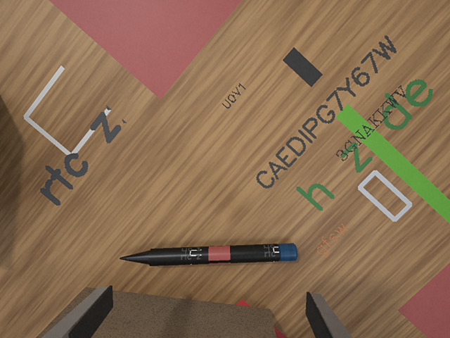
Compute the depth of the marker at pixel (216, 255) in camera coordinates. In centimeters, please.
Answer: The camera is 16.9 centimeters from the marker at pixel (216, 255).
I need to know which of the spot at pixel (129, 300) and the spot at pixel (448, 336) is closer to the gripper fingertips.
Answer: That's the spot at pixel (129, 300).
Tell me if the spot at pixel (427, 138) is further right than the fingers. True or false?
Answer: true
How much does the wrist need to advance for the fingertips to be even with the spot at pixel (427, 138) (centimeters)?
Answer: Estimated 6.5 centimeters.
